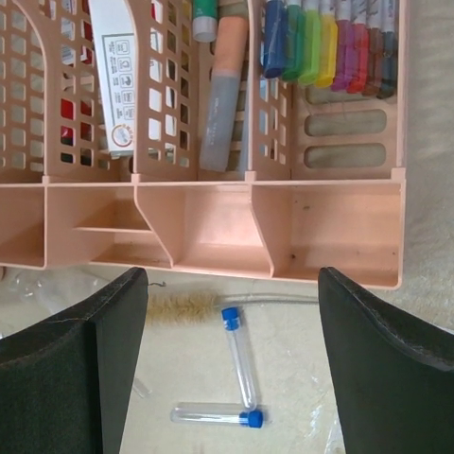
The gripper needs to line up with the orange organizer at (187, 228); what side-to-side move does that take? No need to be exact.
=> 4 cm to the left, more or less.
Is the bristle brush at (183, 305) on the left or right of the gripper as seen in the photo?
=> I'd say left.
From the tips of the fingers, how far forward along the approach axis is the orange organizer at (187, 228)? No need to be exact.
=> About 12 cm.
